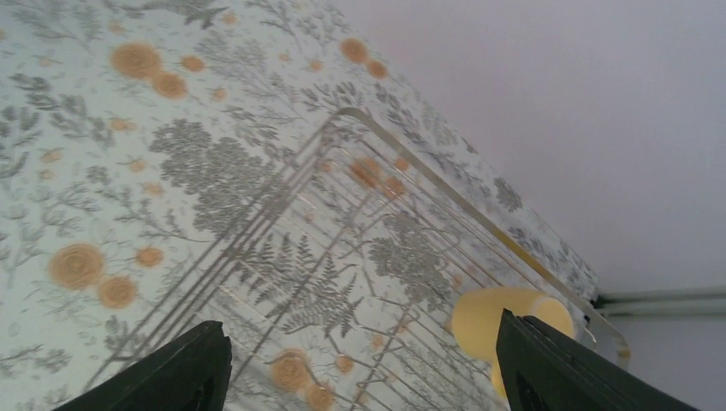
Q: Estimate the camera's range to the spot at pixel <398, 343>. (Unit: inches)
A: Close to 16.3 inches.
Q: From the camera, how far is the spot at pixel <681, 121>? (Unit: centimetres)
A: It's 35.3 centimetres away.
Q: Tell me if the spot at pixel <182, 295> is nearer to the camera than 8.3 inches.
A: Nope
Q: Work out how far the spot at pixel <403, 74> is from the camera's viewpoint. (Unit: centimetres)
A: About 52.8 centimetres from the camera.
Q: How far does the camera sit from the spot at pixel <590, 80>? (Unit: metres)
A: 0.379 metres or so.
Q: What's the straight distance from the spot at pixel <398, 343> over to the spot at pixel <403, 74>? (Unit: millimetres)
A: roughly 365 millimetres
